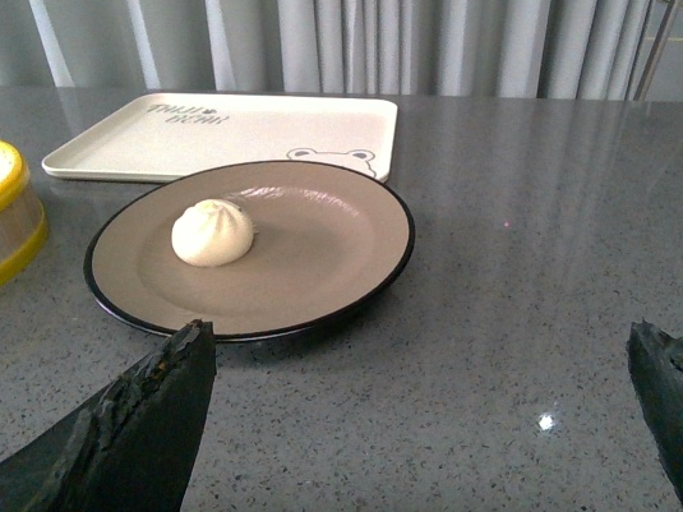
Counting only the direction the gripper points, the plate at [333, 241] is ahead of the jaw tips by 25.5 centimetres.
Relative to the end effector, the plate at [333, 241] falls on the left.
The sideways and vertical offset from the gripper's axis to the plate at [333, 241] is 3.6 centimetres to the left and 13.9 centimetres down.
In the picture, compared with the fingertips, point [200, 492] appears lower.
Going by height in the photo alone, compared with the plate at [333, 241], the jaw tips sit lower.
